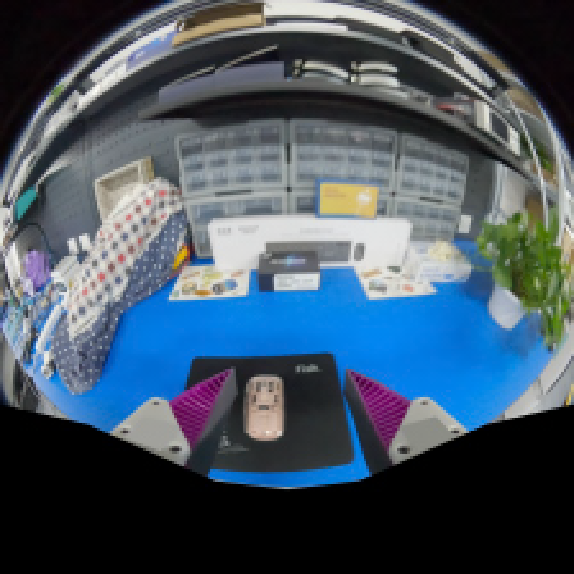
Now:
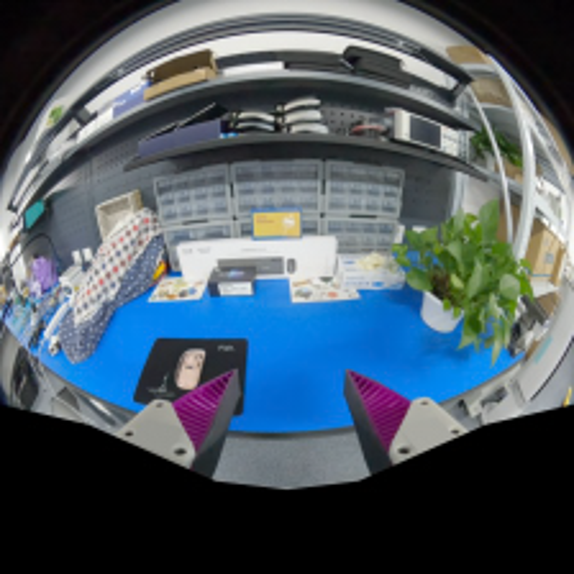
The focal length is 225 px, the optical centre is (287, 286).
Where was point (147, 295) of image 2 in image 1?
[166, 292]
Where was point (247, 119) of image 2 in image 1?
[314, 70]
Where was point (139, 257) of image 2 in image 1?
[153, 241]
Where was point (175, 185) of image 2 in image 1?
[207, 145]
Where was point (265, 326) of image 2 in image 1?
[349, 333]
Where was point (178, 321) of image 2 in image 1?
[220, 329]
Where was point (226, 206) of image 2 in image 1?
[279, 173]
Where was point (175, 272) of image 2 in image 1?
[202, 259]
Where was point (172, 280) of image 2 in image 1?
[199, 270]
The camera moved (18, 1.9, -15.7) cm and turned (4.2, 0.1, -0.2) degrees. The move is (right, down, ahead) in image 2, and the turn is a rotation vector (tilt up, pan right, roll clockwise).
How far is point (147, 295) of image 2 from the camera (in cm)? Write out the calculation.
Match in image 1: (166, 292)
Lens distortion: too large to triangulate
Depth by eye ≈ 70.6 cm
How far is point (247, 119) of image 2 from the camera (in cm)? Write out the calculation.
Match in image 1: (314, 70)
Lens distortion: too large to triangulate
Depth by eye ≈ 51.0 cm
